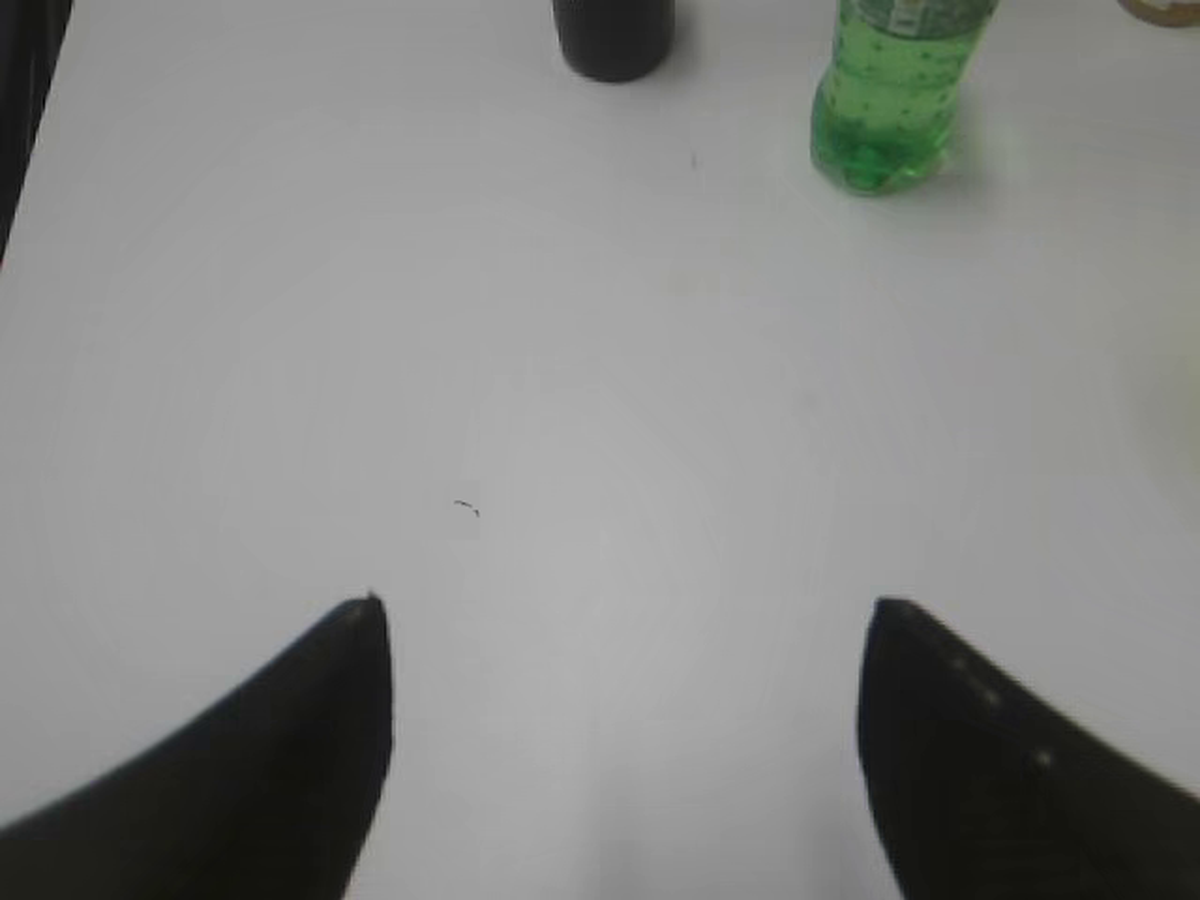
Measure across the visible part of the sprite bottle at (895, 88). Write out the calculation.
Actual size ≈ 5.2 cm
Edges: (828, 71), (955, 104)
Size in the image = √((955 − 828)² + (104 − 71)²) = 131 px
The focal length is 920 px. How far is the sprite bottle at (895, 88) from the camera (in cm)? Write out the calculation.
Depth = focal length × actual size / size in the image = 920 × 5.2 / 131 = 36.5 cm
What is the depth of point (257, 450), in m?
0.383
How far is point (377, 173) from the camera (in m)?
0.441
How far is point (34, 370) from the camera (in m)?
0.404
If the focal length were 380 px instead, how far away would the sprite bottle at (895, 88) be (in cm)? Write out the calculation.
Depth = focal length × actual size / size in the image = 380 × 5.2 / 131 = 15.1 cm
